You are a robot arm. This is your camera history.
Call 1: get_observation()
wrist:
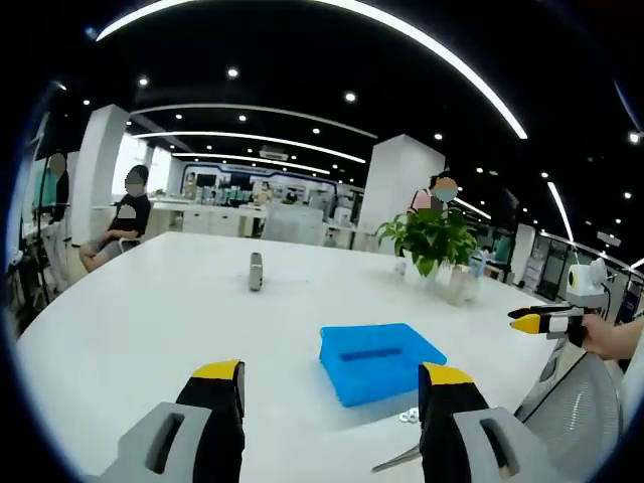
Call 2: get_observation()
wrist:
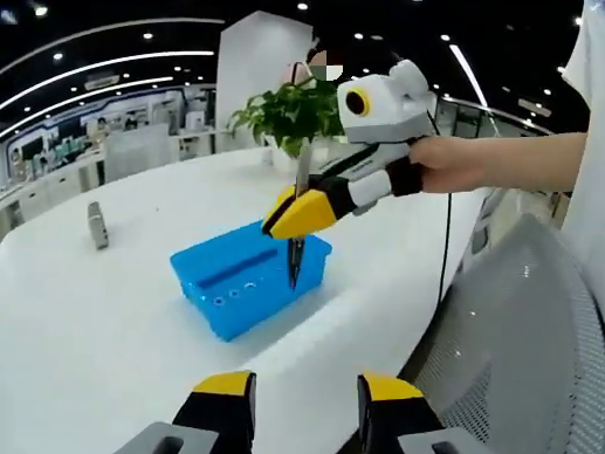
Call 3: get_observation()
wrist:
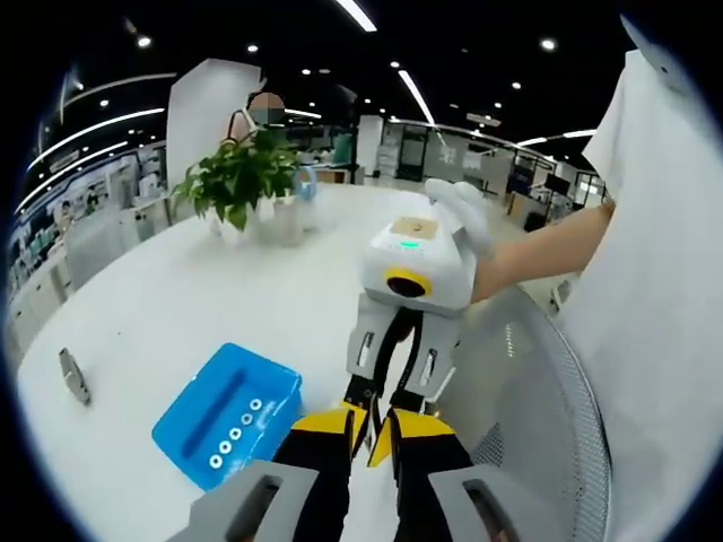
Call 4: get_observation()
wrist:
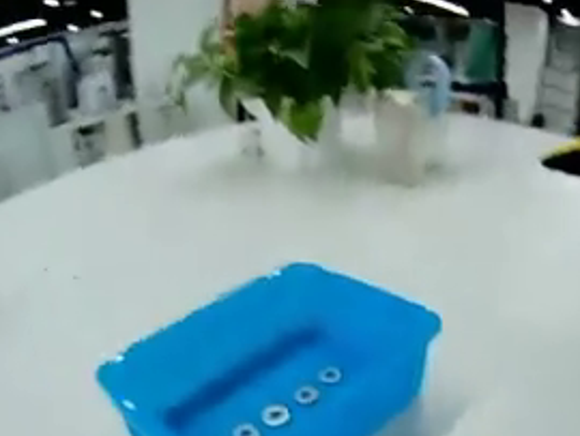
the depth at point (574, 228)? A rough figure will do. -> 0.54 m.
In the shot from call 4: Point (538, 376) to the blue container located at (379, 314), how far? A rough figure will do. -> 0.12 m.
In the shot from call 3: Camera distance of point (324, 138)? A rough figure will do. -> 4.36 m.
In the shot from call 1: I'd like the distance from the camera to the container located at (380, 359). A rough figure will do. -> 0.32 m.
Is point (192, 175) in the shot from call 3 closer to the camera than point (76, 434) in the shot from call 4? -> No.
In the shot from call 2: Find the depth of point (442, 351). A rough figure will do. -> 0.22 m.
